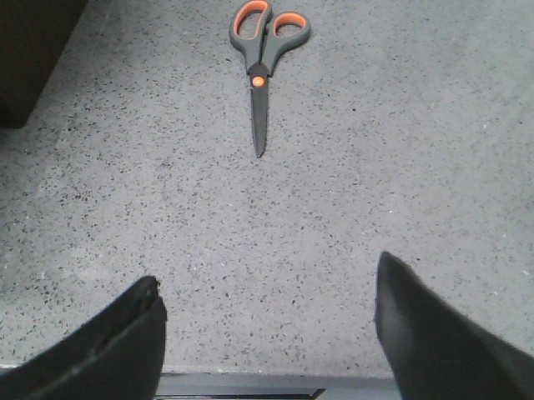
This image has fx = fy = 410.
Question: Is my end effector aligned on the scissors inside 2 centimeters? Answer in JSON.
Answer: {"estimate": false}

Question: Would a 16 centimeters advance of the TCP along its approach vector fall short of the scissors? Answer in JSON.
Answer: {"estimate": true}

